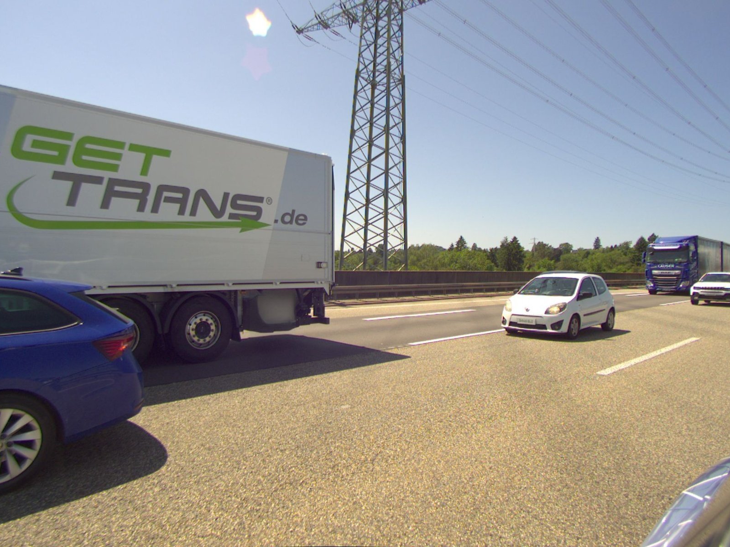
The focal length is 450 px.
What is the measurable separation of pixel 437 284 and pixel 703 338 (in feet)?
46.2

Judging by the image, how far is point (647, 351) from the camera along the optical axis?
8998mm

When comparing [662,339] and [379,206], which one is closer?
[662,339]

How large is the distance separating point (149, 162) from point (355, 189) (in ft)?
164

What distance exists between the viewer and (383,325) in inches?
488

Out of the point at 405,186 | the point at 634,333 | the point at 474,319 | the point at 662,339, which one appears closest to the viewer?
the point at 662,339

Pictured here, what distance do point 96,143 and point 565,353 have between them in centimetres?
846

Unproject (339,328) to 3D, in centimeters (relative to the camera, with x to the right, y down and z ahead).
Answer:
(-66, 135, 1146)

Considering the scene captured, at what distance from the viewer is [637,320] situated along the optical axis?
14531 mm

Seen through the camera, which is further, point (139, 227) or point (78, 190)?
point (139, 227)

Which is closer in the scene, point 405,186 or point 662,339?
point 662,339

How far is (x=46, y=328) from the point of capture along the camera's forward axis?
10.3ft

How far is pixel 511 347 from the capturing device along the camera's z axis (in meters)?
9.27

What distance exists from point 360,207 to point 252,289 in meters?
47.7

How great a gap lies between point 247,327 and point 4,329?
16.6 feet

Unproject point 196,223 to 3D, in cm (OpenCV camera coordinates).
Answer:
(-266, -77, 698)

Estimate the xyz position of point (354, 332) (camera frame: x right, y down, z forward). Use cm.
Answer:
(-26, 136, 1085)

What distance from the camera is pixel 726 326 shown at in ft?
43.4

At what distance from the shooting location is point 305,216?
8.47 m

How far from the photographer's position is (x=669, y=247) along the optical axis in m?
31.5

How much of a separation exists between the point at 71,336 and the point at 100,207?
3.36 metres

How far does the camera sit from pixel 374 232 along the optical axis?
178 feet

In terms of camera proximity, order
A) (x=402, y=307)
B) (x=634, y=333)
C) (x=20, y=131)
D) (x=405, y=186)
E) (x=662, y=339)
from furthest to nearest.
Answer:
(x=405, y=186)
(x=402, y=307)
(x=634, y=333)
(x=662, y=339)
(x=20, y=131)
